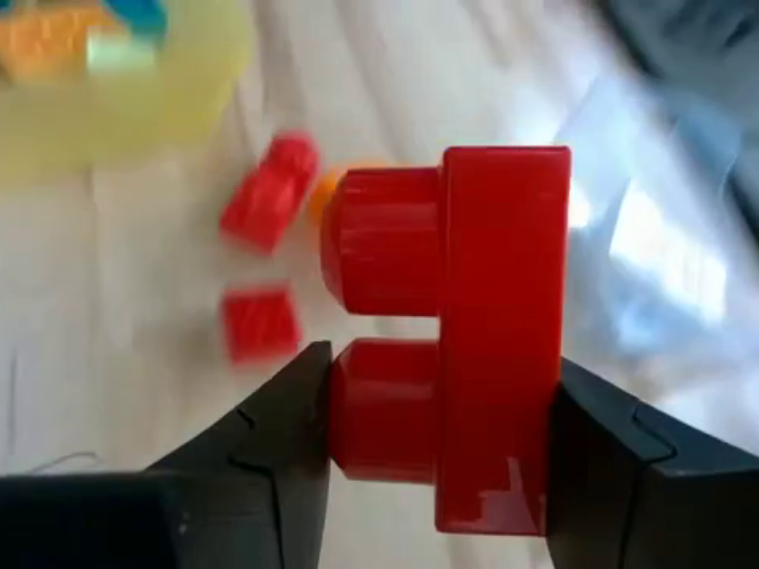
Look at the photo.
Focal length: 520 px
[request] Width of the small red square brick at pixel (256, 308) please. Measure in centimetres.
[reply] 3.2 cm
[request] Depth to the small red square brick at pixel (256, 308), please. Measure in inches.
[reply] 9.4 in
